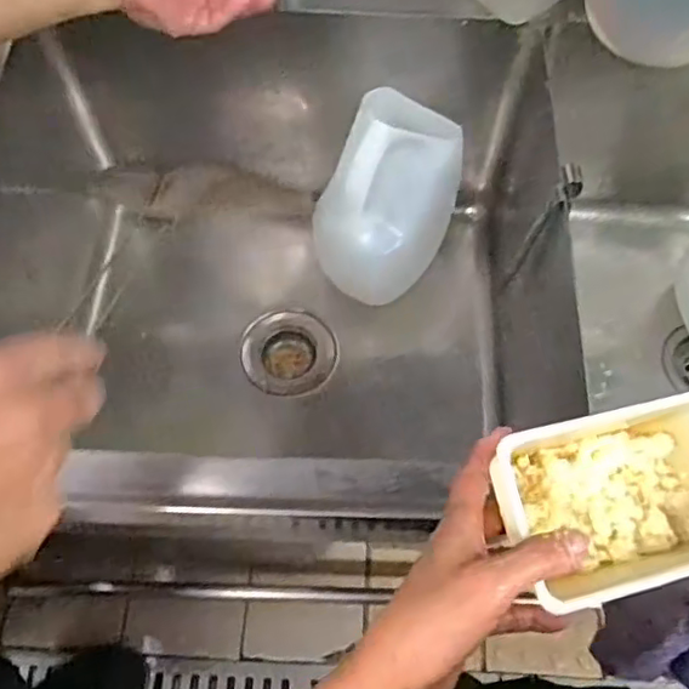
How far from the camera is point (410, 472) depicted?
1.646 feet

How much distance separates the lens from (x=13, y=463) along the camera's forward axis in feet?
1.03

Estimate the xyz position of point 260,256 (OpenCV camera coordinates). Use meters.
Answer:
(-0.125, -0.131, 1.060)

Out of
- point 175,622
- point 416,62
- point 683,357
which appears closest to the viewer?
point 416,62

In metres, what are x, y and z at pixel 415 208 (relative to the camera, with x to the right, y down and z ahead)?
(0.076, -0.146, 0.758)

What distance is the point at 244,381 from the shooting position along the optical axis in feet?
2.82

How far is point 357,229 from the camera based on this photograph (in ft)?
2.53

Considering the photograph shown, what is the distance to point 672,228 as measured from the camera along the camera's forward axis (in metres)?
0.95

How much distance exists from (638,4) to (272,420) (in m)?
0.56

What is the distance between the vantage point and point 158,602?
1.25 meters

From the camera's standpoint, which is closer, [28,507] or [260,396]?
[28,507]

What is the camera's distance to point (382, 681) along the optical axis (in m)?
0.32

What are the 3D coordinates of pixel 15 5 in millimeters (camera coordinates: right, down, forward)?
(-241, -248, 523)

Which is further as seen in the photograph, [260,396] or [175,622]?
[175,622]

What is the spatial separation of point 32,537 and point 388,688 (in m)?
0.17

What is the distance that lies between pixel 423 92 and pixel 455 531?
610 mm

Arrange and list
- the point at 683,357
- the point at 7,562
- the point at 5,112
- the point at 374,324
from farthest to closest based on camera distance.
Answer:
the point at 374,324 > the point at 683,357 > the point at 5,112 > the point at 7,562

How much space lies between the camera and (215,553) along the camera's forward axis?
1.27m

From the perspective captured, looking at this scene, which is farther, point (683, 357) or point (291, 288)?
point (291, 288)

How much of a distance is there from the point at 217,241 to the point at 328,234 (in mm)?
307

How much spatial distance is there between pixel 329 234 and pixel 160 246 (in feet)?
1.21

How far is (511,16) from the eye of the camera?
2.287 feet

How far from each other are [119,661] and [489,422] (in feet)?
2.63
